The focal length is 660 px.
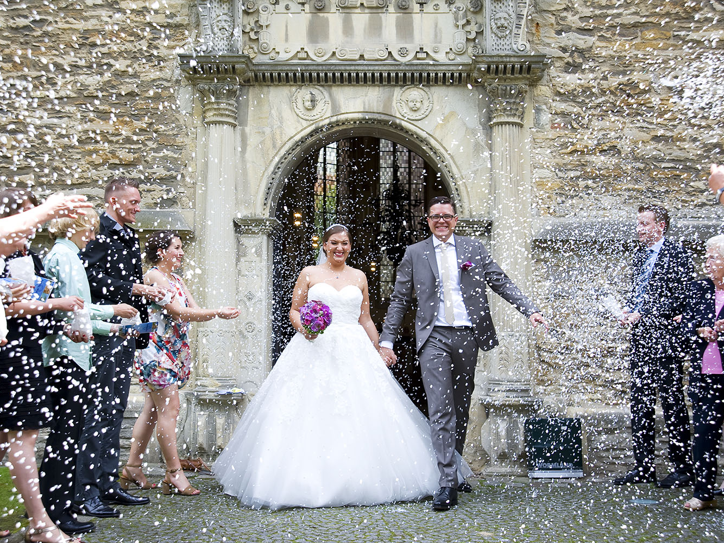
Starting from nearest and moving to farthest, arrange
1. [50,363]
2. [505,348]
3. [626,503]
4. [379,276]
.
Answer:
[50,363], [626,503], [505,348], [379,276]

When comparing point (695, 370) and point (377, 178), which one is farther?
point (377, 178)

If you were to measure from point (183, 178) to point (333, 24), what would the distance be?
86.0 inches

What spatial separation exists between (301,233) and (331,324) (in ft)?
14.5

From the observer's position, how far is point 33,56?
673 cm

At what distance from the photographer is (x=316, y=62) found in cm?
661

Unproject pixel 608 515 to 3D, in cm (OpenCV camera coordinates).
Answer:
(158, 156, 424)

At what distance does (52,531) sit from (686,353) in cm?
439

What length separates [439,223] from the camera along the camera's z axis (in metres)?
4.97

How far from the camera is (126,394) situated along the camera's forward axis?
4.61 metres

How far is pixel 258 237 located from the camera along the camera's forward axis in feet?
21.9

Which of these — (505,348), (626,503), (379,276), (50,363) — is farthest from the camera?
(379,276)

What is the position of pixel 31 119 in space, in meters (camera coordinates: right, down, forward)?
(-3.34, -1.54, 6.69)

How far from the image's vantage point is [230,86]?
6600 mm

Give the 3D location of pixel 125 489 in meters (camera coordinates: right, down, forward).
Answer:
(-1.74, 1.60, 4.86)

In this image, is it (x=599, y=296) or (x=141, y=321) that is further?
(x=599, y=296)

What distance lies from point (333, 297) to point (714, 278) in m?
2.70

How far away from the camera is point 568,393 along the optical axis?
633cm

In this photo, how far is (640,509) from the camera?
14.4ft

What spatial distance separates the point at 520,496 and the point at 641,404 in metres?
1.22

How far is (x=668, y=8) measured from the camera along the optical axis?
6.53m

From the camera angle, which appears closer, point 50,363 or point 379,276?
point 50,363

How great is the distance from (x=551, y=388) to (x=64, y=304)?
4.59 metres
